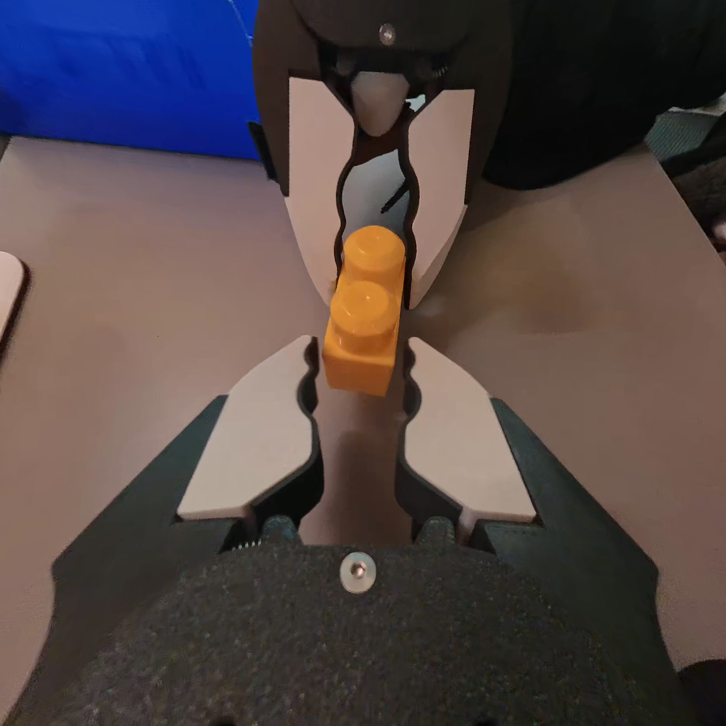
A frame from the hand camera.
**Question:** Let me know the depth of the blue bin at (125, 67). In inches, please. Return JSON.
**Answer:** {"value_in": 8.0}

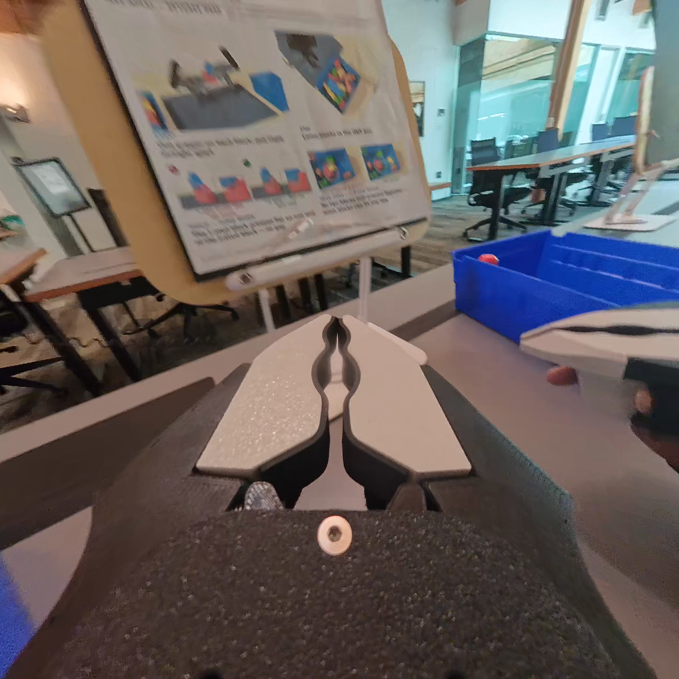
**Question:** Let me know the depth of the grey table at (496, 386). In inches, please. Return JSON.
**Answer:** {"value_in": 13.4}

